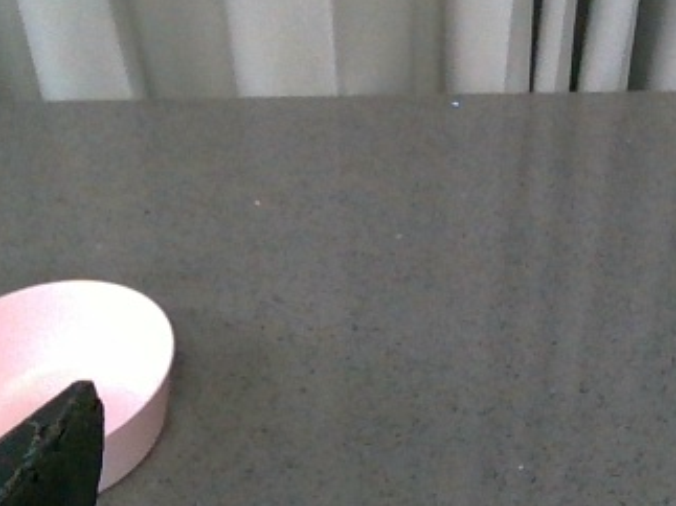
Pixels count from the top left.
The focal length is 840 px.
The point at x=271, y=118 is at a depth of 714 mm.
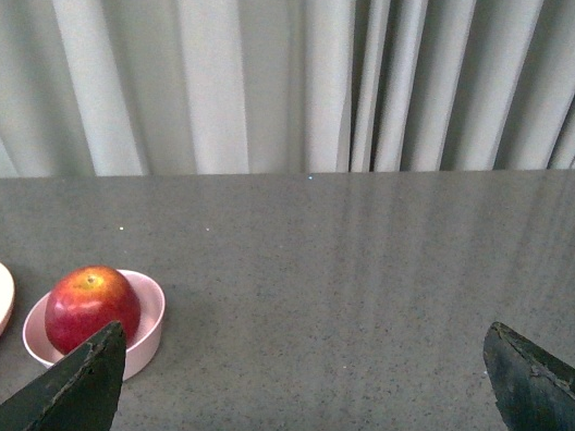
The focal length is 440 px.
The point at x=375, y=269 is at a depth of 515 mm.
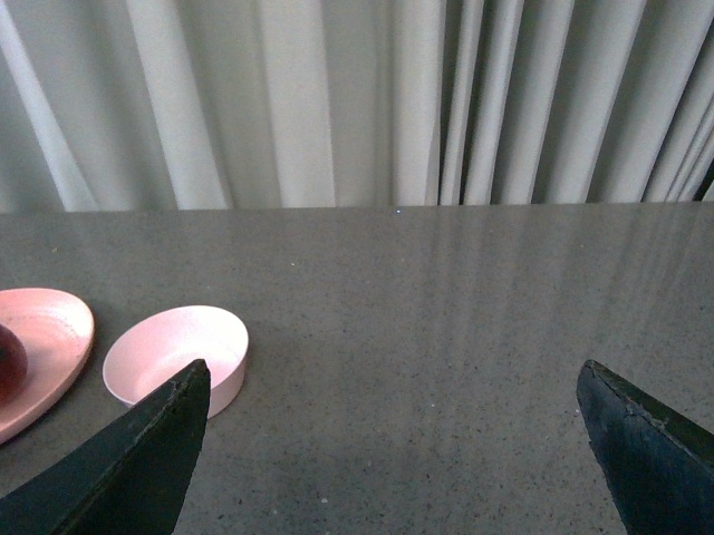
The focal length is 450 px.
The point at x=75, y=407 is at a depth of 387 mm.
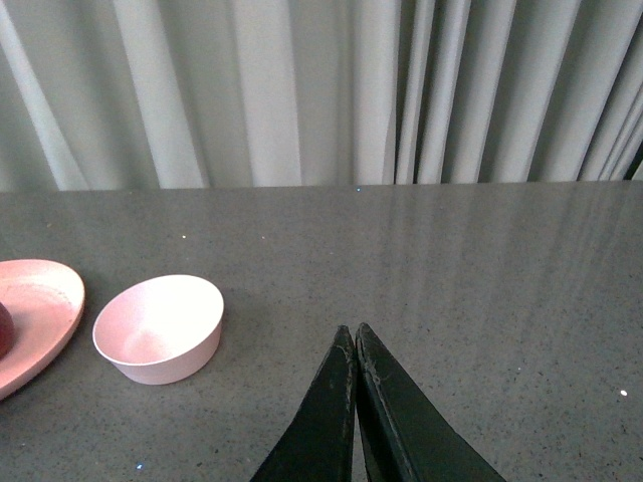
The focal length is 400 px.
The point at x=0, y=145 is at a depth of 699 mm.
